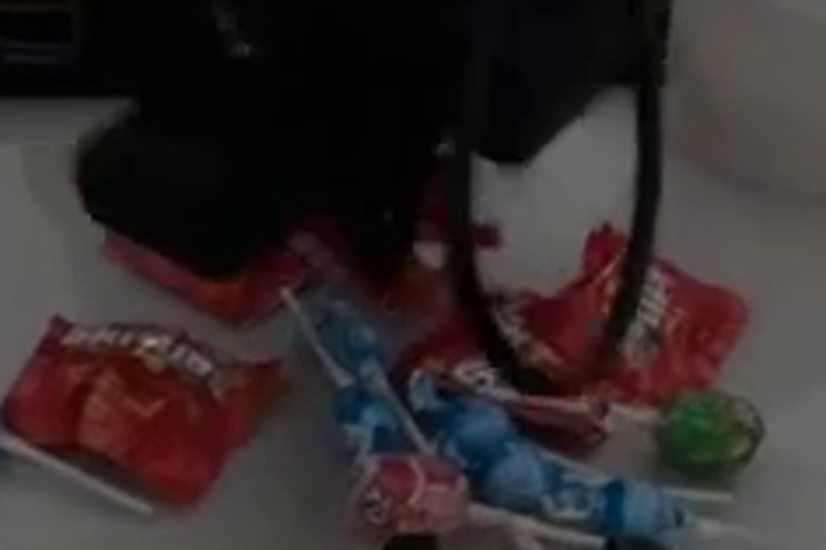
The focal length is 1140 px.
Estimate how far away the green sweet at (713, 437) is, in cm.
34.6
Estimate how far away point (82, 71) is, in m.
0.499
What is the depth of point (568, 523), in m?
0.331
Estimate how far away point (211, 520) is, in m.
0.325
